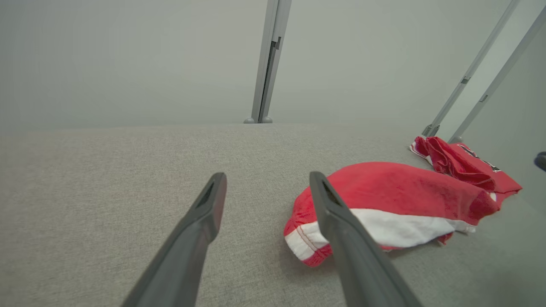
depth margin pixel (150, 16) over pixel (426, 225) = 270 mm
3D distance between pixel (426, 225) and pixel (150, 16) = 662 mm
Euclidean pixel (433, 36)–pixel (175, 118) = 1021 mm
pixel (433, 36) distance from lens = 792 mm
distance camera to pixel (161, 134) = 352 mm
